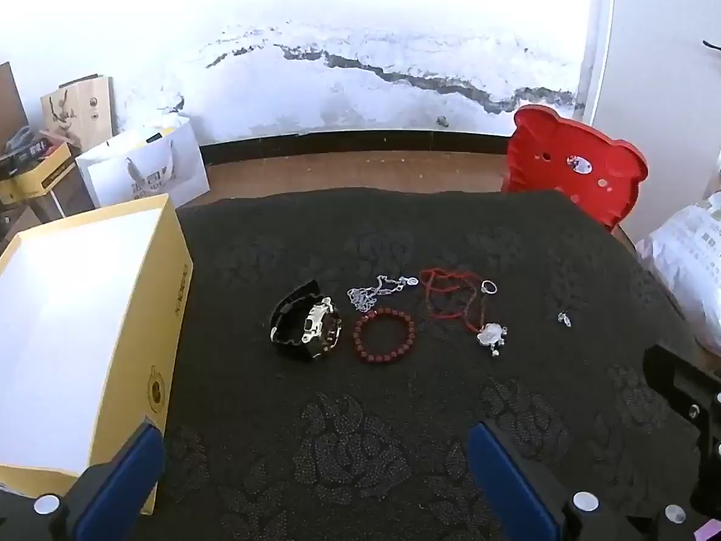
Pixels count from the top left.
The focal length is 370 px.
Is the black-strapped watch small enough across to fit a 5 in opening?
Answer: Yes.
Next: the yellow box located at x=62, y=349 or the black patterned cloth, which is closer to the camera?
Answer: The black patterned cloth.
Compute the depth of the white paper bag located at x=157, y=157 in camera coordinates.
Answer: About 45.6 in.
